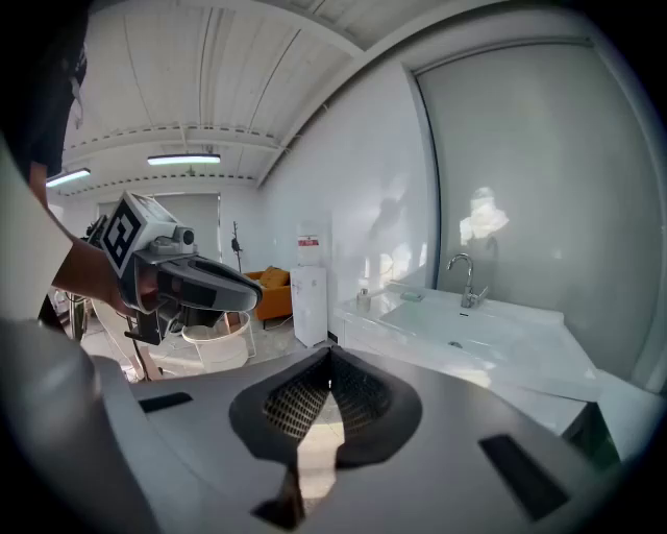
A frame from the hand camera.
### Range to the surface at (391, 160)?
0.867 meters

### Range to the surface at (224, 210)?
2.881 meters

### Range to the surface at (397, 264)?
0.956 meters

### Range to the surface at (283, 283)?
2.086 meters

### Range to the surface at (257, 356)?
1.338 meters

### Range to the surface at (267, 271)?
2.614 meters

